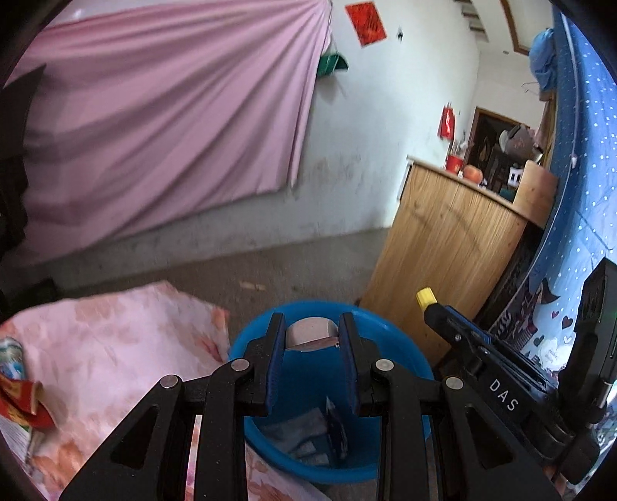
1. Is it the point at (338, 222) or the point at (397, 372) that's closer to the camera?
the point at (397, 372)
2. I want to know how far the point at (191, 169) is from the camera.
821 millimeters
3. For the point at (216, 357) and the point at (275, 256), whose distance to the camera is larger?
the point at (275, 256)
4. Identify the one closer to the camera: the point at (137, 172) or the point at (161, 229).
the point at (137, 172)
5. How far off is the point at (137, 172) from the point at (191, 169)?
230 millimeters
